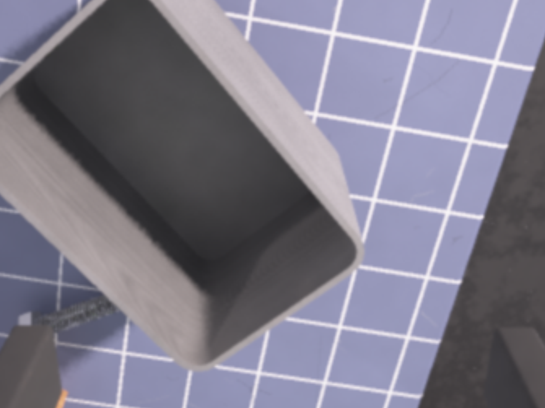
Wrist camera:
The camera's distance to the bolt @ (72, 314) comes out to 13.3 inches.
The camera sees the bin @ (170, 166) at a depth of 12.6 inches.
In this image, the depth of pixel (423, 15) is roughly 11.8 inches.
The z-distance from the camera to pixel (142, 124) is 12.3 inches.
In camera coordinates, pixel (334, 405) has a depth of 14.8 inches.
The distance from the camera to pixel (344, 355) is 14.3 inches.
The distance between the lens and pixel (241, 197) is 12.8 inches.
